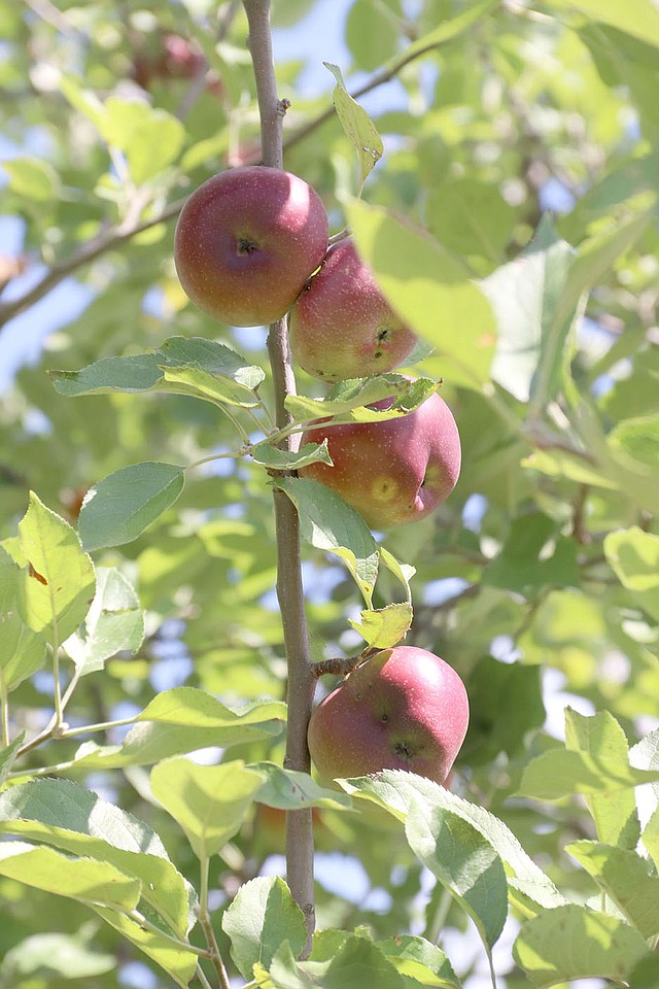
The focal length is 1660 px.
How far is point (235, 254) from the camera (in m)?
0.701
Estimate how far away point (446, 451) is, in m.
0.745
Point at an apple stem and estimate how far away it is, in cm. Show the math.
Pixel: (342, 663)
Edge pixels: (313, 673), (381, 650)
Span in pixels = sqrt((381 - 313)^2 + (673 - 650)^2) = 72 px
Actual span: about 3.0 cm
Depth = focal length * actual span / span in pixels = 1660 * 3.0 / 72 = 69.2 cm
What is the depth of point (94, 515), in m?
0.672
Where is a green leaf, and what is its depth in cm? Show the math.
Pixel: (481, 819)
Edge pixels: (351, 780), (563, 899)
Span in pixels = sqrt((563 - 351)^2 + (899 - 780)^2) = 243 px
Actual span: about 9.5 cm
Depth = focal length * actual span / span in pixels = 1660 * 9.5 / 243 = 64.9 cm
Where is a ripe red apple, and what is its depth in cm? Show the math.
Pixel: (392, 718)
Edge pixels: (310, 747), (464, 691)
Span in pixels = sqrt((464 - 310)^2 + (747 - 691)^2) = 164 px
Actual span: about 7.0 cm
Depth = focal length * actual span / span in pixels = 1660 * 7.0 / 164 = 70.9 cm
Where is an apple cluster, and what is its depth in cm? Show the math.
Pixel: (372, 463)
Edge pixels: (261, 166), (438, 780)
Span in pixels = sqrt((438 - 261)^2 + (780 - 166)^2) = 639 px
Actual span: about 27.2 cm
Depth = focal length * actual span / span in pixels = 1660 * 27.2 / 639 = 70.7 cm
